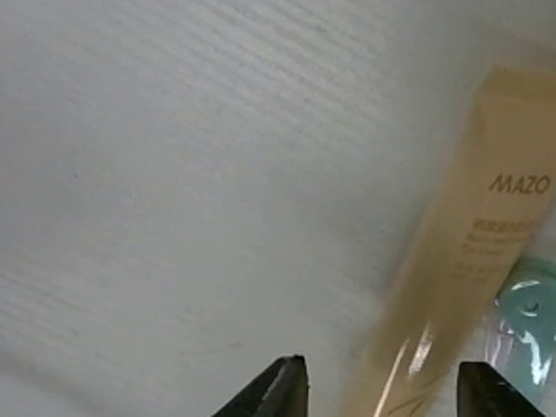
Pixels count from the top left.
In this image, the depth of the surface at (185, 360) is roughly 0.19 metres.
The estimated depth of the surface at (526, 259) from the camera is 0.15 metres.
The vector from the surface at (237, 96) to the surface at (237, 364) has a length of 0.07 metres.
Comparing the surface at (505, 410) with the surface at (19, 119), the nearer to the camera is the surface at (505, 410).
